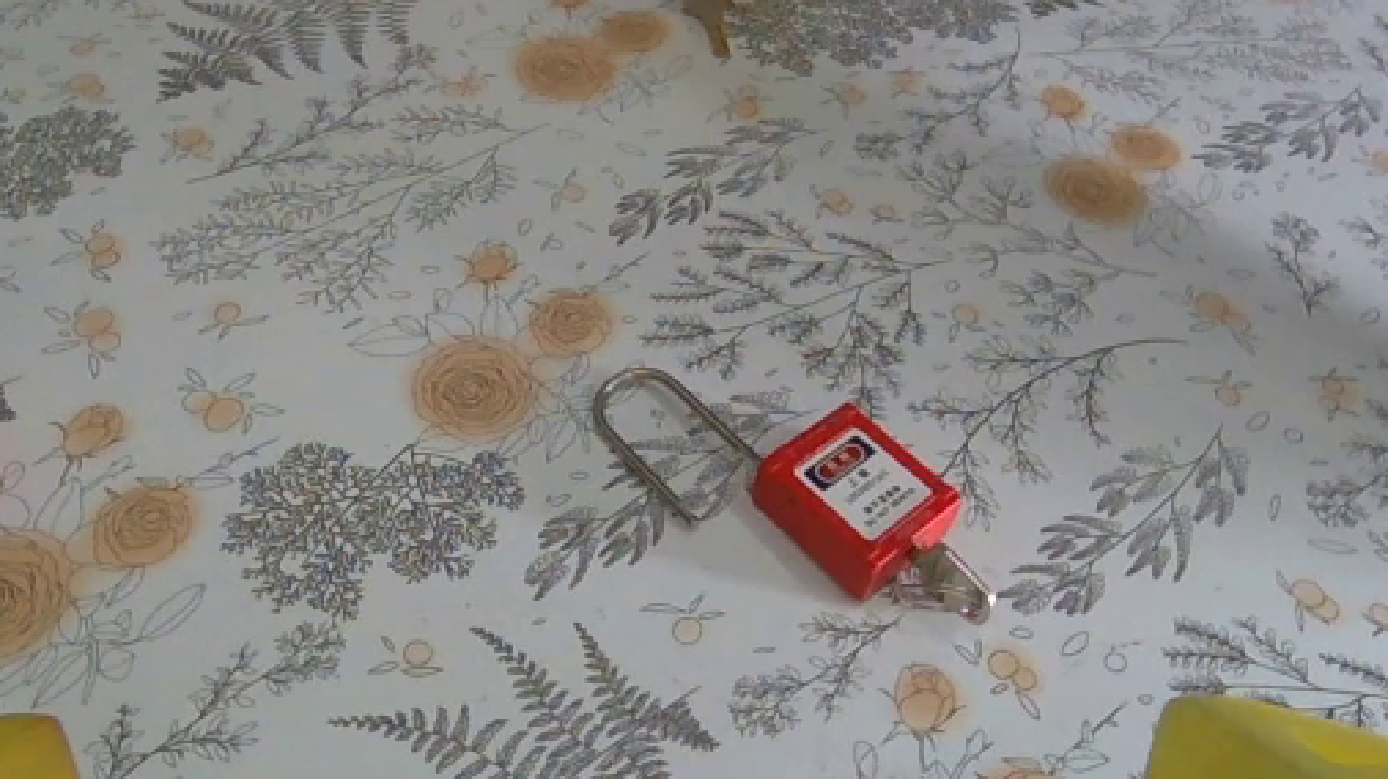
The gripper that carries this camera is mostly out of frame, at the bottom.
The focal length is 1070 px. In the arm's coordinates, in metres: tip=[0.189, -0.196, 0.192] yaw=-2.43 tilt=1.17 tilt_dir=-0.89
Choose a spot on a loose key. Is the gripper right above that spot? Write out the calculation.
Loose key: pixel (709, 20)
Going straight down, the gripper lands: below the picture
Offset right in the picture ≈ 0.060 m
Offset up in the picture ≈ 0.399 m
Picture right, in the arm's axes = (cos(yaw), sin(yaw)) = (cos(-2.43), sin(-2.43)) = (-0.757, -0.653)
Picture up, in the arm's axes = (-sin(yaw), cos(yaw)) = (0.653, -0.757)
Move = offset right × picture right + offset up × picture up = 0.060 × (-0.757, -0.653) + 0.399 × (0.653, -0.757) = (0.215, -0.341) m
Goal = tip + move = (0.189, -0.196) + (0.215, -0.341) = (0.404, -0.537) m
Length of the move = √(0.215² + (-0.341)²) = 0.403 m
Lined up (within 0.02 m)? 0.403 ≥ 0.02, so no
